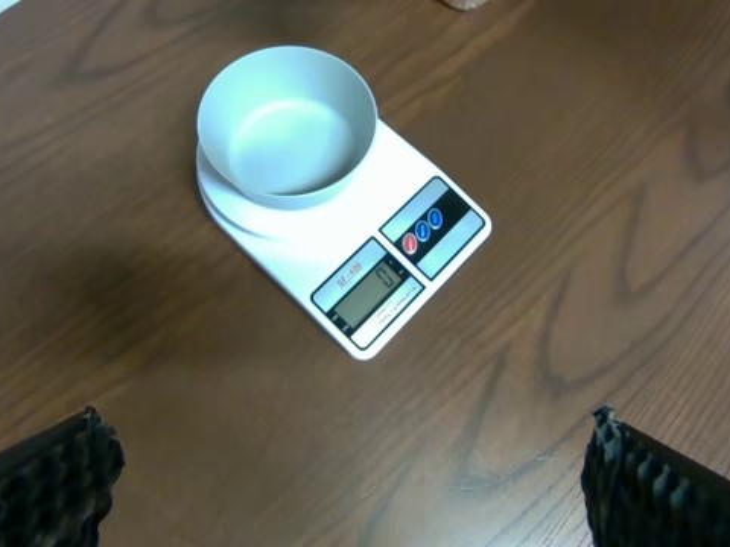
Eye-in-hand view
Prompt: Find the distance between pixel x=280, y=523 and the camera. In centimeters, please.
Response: Approx. 32 cm.

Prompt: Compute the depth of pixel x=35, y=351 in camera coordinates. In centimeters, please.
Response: Approx. 35 cm.

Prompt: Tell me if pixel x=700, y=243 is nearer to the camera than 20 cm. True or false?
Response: False.

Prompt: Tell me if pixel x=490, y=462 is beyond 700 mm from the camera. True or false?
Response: False.

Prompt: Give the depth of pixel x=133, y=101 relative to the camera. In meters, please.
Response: Approx. 0.42 m.

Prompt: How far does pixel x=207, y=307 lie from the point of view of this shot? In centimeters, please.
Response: Approx. 37 cm.

